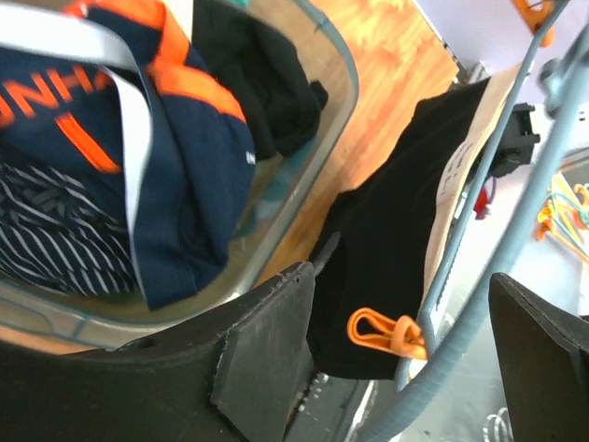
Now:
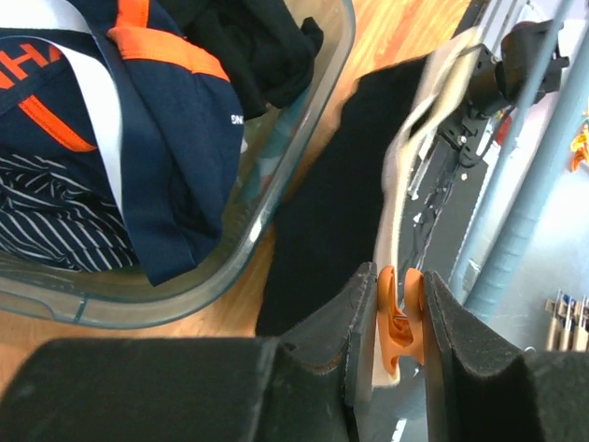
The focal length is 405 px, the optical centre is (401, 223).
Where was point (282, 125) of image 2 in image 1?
[281, 173]
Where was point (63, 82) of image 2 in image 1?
[102, 107]
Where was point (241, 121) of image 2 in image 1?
[253, 160]
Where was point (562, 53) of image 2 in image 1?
[534, 131]
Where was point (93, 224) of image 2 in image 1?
[95, 246]
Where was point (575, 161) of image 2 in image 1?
[540, 231]
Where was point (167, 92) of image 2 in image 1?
[195, 125]
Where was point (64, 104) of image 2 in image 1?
[99, 126]
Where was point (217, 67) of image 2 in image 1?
[238, 110]
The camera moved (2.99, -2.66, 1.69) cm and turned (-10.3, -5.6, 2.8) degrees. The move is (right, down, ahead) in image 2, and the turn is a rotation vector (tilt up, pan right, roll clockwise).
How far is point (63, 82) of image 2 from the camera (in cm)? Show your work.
Same point in image 1: (102, 107)
Lens distortion: too large to triangulate
Estimated depth: about 22.5 cm
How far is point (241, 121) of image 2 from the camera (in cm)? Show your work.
Same point in image 1: (253, 160)
Lens distortion: small
Corrected for the turn = (253, 160) rotated by (10.3, 5.6, -2.8) degrees = (287, 92)
Shift in x = 287 - 241 = 46 px
Pixels from centre = 287 - 401 = -114 px
Depth = (focal length * move right - pixels from centre * move ahead) / shift = (405 * 2.99 - (-114) * 1.69) / 46 = (1210.95 - (-192.66)) / 46 = 1403.61 / 46 = 30.5 cm
